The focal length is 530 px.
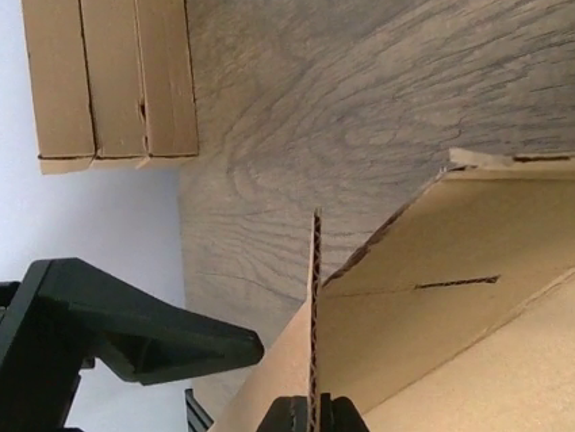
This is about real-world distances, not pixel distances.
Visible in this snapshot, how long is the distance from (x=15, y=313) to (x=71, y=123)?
39.0cm

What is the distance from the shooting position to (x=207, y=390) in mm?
628

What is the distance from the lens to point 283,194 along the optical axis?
38.6 cm

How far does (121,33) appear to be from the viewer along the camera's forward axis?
55.1cm

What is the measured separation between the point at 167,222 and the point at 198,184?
0.170m

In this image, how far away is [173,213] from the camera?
0.743m

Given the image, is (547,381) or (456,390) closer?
(547,381)

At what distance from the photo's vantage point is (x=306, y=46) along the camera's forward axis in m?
0.336

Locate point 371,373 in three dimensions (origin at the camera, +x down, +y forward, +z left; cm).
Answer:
(5.8, 19.3, -3.1)

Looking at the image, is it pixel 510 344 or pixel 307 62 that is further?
pixel 307 62

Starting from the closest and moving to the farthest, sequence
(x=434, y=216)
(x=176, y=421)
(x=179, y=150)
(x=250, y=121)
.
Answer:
(x=434, y=216) < (x=250, y=121) < (x=179, y=150) < (x=176, y=421)

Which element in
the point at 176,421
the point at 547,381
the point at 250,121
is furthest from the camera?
the point at 176,421

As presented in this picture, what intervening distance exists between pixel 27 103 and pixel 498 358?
65.5 cm

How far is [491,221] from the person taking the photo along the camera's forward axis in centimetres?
11.1

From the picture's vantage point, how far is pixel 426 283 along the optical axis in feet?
0.444

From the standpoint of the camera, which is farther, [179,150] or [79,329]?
[179,150]

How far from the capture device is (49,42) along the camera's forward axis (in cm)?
52.7

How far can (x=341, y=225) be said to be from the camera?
313 millimetres

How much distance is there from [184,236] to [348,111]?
41.4 cm

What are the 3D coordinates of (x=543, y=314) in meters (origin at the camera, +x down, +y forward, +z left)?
(0.033, 0.173, -0.086)

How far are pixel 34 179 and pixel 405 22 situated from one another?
568 mm

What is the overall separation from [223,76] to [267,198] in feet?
0.455

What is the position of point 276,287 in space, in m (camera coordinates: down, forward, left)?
(0.056, 0.410, 0.008)
